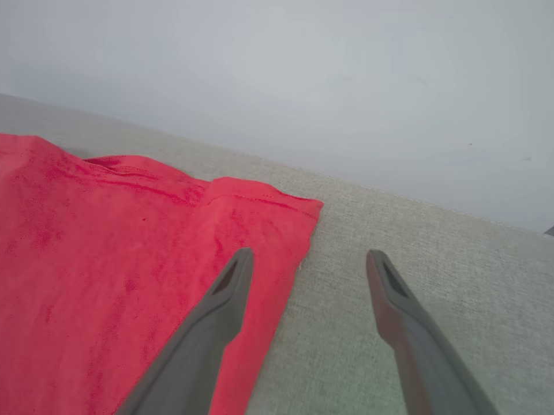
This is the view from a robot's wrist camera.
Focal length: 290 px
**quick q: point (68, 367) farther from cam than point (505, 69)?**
No.

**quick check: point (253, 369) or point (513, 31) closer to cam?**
Point (253, 369).

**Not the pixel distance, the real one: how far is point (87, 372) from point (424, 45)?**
357 mm.

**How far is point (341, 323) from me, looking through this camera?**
184 mm.

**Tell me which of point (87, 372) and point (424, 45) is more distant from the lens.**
Point (424, 45).

